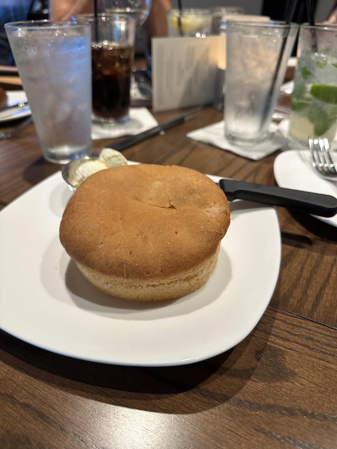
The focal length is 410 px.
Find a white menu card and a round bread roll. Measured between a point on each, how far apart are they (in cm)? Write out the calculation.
White menu card: pixel (184, 71), depth ≈ 58.6 cm
Round bread roll: pixel (146, 229), depth ≈ 29.2 cm
Difference across the image ≈ 22.6 cm
Depth difference = 58.6 − 29.2 = 29.4 cm
Straight-line distance = √(difference across the image² + depth difference²) = √(22.6² + 29.4²) = 37.1 cm
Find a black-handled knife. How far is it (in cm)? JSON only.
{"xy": [152, 131], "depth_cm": 52.6}
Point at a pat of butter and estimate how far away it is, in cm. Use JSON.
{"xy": [96, 165], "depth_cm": 38.4}
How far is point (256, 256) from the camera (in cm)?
31.5
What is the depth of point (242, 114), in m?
0.50
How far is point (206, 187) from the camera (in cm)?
32.6
